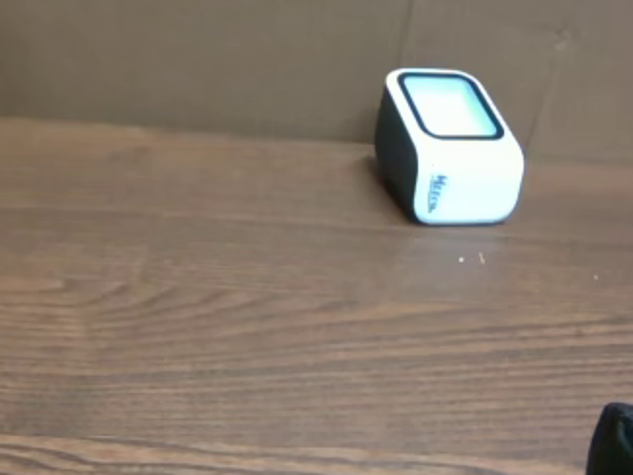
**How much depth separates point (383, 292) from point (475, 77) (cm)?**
19.3

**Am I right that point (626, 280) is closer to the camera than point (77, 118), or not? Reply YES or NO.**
YES

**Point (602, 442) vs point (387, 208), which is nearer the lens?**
point (602, 442)

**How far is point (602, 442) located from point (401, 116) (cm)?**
43.2

